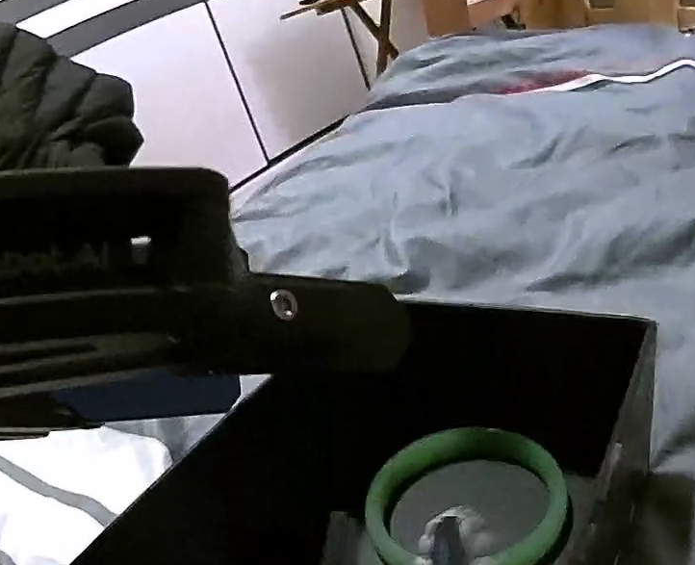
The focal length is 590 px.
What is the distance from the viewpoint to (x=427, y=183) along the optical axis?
0.421 meters

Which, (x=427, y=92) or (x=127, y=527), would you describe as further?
(x=427, y=92)

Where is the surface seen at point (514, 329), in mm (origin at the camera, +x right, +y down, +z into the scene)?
(59, 16, 204)

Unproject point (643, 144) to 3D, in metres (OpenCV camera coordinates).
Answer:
(0.202, -0.104, 0.375)

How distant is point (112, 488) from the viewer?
10.55 inches

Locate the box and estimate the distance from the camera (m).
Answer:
(590, 369), 0.191 m

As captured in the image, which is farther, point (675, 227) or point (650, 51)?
point (650, 51)

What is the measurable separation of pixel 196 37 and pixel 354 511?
2.250 metres

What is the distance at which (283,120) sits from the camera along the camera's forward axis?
2476 mm

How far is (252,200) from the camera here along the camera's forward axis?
547 millimetres

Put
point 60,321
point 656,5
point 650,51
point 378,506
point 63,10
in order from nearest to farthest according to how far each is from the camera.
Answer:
1. point 60,321
2. point 378,506
3. point 650,51
4. point 656,5
5. point 63,10

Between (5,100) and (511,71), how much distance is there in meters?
1.070

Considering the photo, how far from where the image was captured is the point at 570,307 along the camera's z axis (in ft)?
0.911

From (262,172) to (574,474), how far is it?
232.3 cm

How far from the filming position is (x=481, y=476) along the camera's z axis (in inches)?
8.55

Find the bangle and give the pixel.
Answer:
(467, 508)

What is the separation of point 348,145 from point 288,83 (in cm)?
205.7

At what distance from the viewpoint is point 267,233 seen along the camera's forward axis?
45.7 cm

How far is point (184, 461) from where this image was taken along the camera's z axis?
16.8 cm
